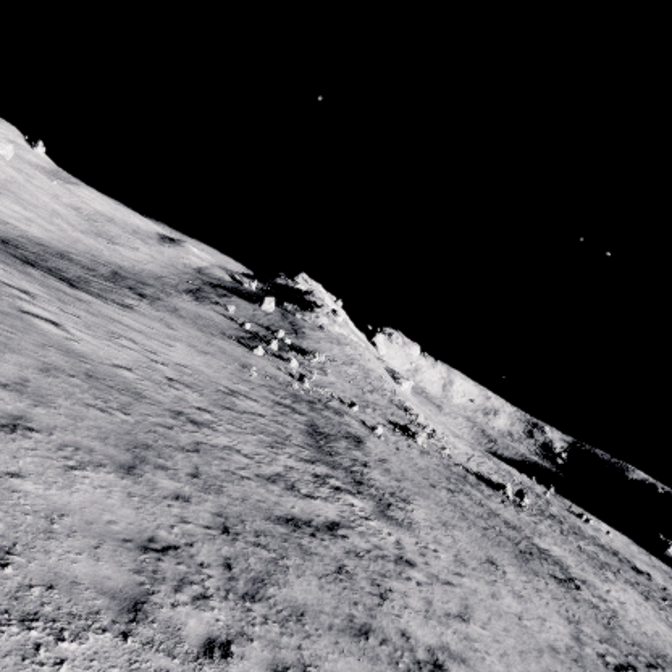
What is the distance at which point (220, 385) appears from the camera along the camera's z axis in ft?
86.2

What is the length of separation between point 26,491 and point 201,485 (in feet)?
15.8

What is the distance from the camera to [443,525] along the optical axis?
959 inches

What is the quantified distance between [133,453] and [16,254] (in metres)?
26.4

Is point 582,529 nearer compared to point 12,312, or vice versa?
point 12,312

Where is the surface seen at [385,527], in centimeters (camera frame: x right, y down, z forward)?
(172, 645, 1813)

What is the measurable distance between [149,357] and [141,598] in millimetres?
16613

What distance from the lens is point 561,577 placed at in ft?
95.4

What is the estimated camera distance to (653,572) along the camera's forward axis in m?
62.1

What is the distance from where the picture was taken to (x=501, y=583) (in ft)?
65.7

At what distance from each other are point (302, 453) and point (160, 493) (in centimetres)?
1217

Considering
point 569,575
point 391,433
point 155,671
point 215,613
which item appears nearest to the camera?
point 155,671

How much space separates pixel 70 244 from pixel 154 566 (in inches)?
2470

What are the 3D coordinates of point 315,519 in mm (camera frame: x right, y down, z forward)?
(-509, 4905, 14467)

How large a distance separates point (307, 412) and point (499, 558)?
50.5 feet

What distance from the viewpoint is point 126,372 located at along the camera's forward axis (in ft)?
56.8

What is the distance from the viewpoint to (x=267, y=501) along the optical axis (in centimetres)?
1346

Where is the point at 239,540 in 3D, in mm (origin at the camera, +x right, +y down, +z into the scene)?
(-1792, 3830, 10227)

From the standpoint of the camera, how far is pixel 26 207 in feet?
215

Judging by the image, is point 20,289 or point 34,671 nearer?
point 34,671

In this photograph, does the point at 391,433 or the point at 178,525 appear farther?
the point at 391,433

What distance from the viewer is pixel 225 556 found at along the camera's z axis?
9.22m

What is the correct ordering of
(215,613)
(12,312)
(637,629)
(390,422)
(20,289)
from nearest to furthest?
1. (215,613)
2. (12,312)
3. (20,289)
4. (637,629)
5. (390,422)
